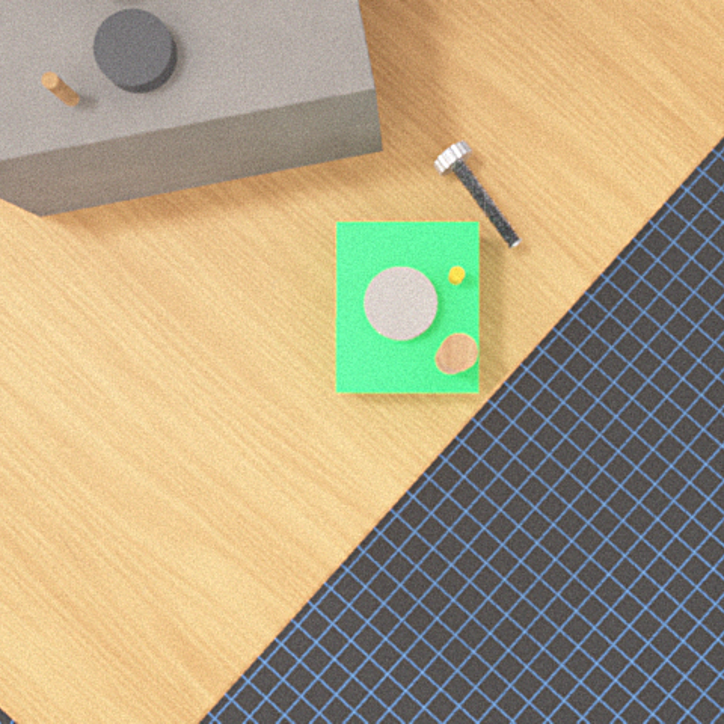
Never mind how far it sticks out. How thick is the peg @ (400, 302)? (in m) approx. 0.032 m
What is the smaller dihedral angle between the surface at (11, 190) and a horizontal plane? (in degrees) approx. 90 deg
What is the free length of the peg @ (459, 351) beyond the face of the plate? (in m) approx. 0.061 m
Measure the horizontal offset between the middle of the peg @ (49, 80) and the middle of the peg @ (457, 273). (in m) approx. 0.165 m
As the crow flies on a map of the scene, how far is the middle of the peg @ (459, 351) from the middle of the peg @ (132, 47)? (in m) approx. 0.170 m
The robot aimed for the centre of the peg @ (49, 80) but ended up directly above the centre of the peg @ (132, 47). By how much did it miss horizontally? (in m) approx. 0.031 m
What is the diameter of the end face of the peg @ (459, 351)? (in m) approx. 0.014 m
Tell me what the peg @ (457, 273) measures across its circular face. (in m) approx. 0.006 m
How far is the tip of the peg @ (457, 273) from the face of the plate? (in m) approx. 0.012 m
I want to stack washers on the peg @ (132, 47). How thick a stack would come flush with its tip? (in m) approx. 0.007 m
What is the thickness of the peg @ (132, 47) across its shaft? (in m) approx. 0.030 m
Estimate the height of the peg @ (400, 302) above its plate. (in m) approx. 0.007 m
